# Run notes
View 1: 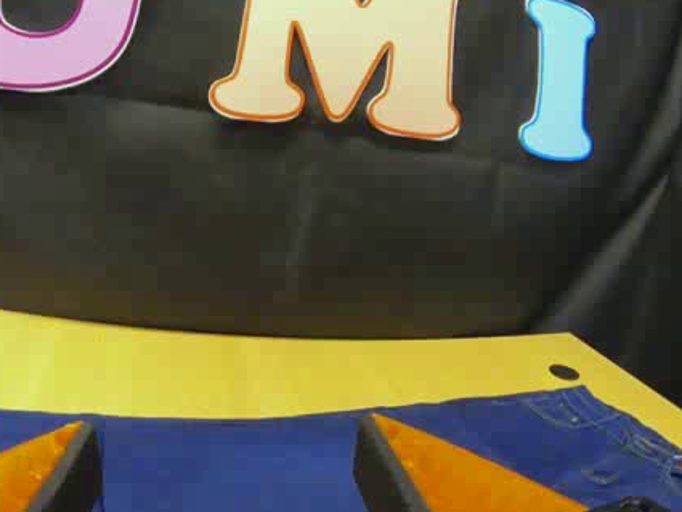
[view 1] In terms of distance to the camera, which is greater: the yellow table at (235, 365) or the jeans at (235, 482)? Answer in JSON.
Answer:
{"estimate": "yellow table"}
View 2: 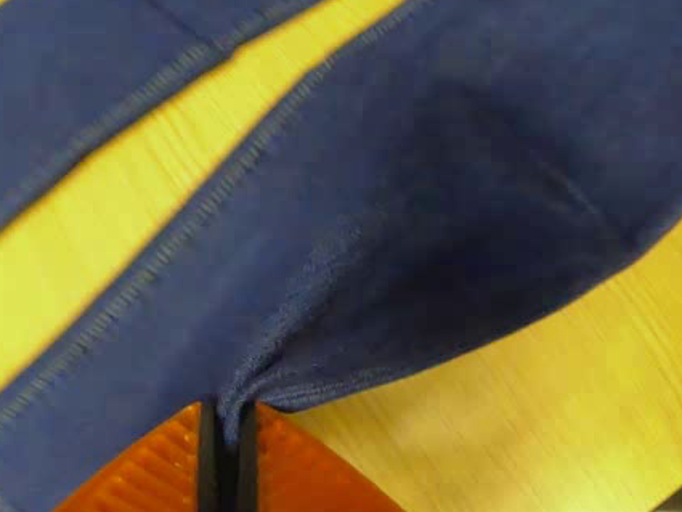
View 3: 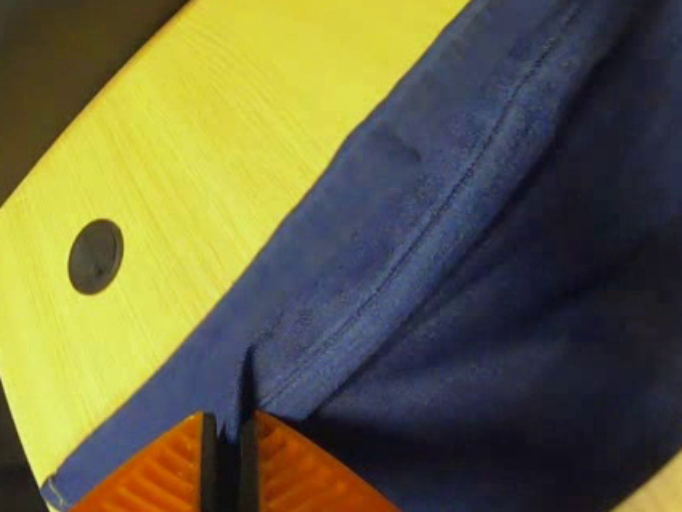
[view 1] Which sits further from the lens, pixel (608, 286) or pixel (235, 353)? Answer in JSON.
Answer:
{"estimate": "pixel (608, 286)"}
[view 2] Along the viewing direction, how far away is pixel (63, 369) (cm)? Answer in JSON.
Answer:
{"estimate_cm": 21.1}
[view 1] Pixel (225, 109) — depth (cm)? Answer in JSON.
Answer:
{"estimate_cm": 59.4}
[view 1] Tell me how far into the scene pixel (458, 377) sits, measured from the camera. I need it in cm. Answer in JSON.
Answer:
{"estimate_cm": 68.4}
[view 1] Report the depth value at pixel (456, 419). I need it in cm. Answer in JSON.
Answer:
{"estimate_cm": 57.0}
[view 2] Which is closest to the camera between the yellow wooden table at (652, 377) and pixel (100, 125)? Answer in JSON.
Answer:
{"estimate": "yellow wooden table at (652, 377)"}
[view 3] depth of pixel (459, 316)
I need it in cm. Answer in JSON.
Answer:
{"estimate_cm": 15.8}
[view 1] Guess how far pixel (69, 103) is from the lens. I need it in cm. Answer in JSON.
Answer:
{"estimate_cm": 53.5}
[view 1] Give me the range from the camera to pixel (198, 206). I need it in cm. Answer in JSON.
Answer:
{"estimate_cm": 63.4}
